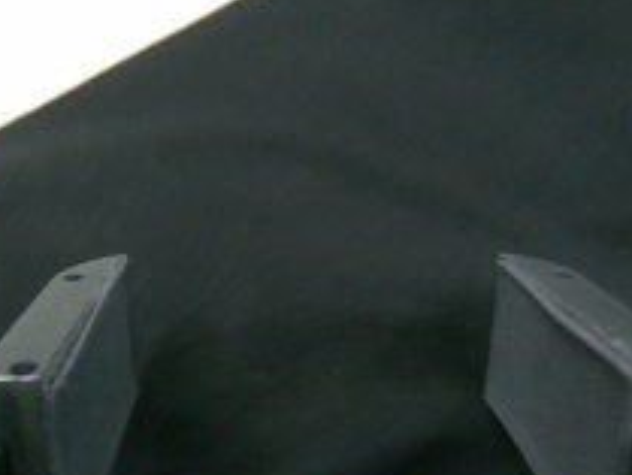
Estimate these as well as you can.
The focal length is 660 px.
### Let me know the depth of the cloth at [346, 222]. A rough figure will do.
19 cm

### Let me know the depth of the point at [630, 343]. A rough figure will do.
8 cm

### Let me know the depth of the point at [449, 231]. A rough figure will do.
19 cm

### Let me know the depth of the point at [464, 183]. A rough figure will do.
21 cm

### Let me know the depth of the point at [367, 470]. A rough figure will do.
13 cm

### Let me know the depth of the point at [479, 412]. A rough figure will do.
15 cm

